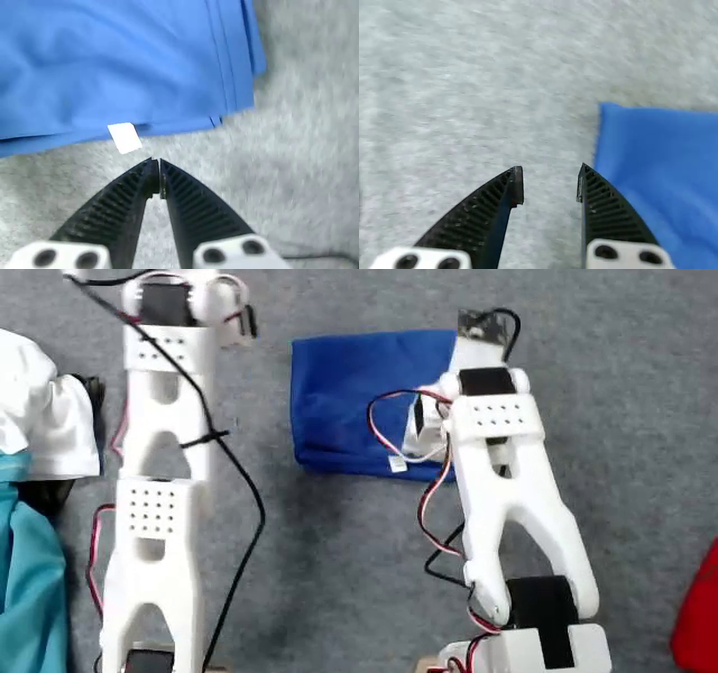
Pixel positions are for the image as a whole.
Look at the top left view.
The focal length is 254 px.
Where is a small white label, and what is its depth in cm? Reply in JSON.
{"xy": [123, 137], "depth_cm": 16.6}
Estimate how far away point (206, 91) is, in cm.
15.8
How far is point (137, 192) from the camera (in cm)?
10.5
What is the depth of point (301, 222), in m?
0.192
